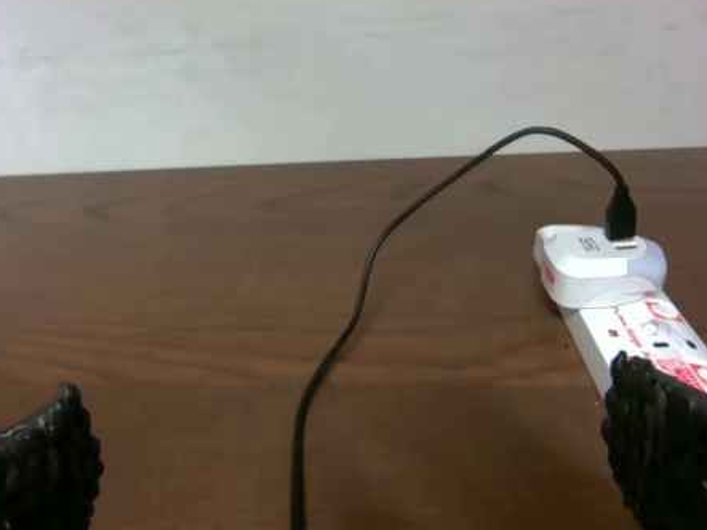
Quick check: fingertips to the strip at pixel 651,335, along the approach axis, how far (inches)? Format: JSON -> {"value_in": 7.0}
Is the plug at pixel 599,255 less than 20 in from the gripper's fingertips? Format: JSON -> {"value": true}
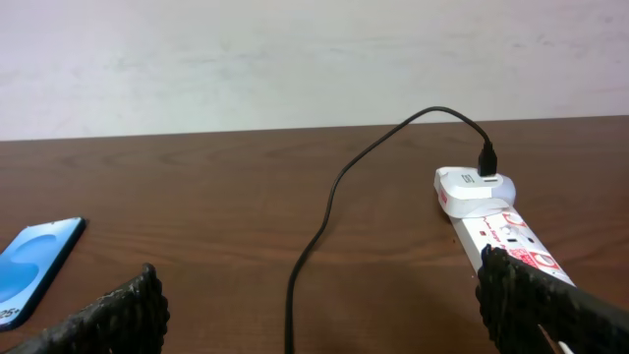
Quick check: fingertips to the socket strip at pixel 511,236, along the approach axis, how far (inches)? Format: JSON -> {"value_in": 7.0}
